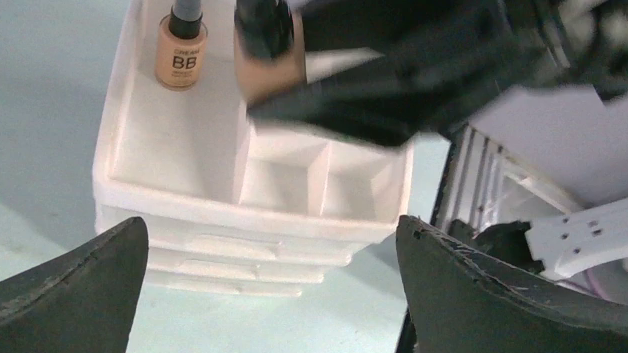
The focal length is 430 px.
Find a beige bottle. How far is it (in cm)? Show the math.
Location: (181, 42)
Endpoints: (159, 28), (206, 33)
Size in pixels = √((206 − 159)² + (33 − 28)²) = 47 px
True size ≈ 3.5 cm
Distance = focal length × true size / size in pixels = 430 × 3.5 / 47 = 32.0 cm
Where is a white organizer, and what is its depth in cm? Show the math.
Location: (263, 201)
Endpoints: (102, 116), (408, 190)
Size in pixels = √((408 − 102)² + (190 − 116)²) = 315 px
True size ≈ 23.1 cm
Distance = focal length × true size / size in pixels = 430 × 23.1 / 315 = 31.5 cm
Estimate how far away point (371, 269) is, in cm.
57.9
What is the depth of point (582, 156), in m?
0.739
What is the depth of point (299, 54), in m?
0.187
